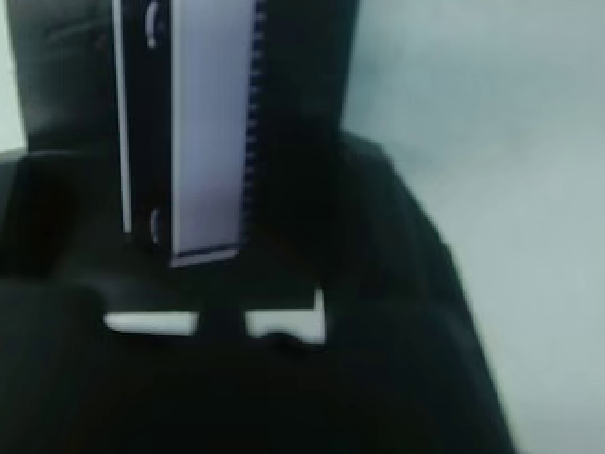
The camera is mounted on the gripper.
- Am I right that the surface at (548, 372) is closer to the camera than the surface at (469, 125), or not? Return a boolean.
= False
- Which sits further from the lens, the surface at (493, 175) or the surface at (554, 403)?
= surface at (554, 403)
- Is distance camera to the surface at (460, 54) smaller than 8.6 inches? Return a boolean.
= True
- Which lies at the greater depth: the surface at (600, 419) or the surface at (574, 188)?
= surface at (600, 419)
